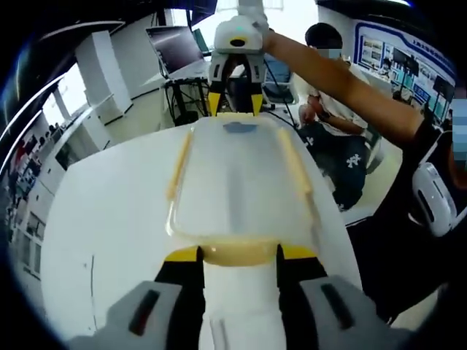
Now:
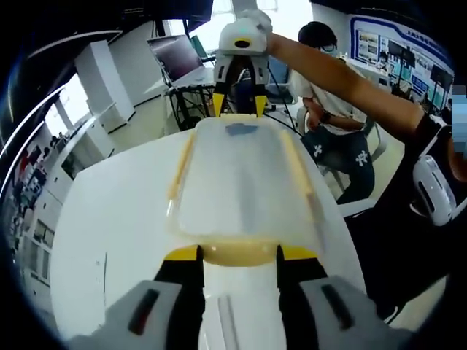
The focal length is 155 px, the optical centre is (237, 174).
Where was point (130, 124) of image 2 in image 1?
[126, 116]
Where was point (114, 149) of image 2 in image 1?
[110, 141]
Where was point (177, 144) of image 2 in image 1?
[174, 139]
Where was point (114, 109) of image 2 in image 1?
[112, 100]
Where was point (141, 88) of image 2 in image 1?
[139, 80]
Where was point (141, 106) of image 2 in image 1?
[139, 99]
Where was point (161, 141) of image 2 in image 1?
[157, 134]
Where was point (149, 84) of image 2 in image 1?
[148, 76]
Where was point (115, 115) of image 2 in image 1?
[112, 107]
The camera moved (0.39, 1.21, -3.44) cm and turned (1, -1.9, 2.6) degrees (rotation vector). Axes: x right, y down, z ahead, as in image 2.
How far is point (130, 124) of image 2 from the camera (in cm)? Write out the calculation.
Match in image 1: (126, 116)
Lens distortion: too large to triangulate
Estimated depth ≈ 278.3 cm
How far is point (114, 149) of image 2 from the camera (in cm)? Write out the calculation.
Match in image 1: (110, 141)
Lens distortion: too large to triangulate
Estimated depth ≈ 217.9 cm
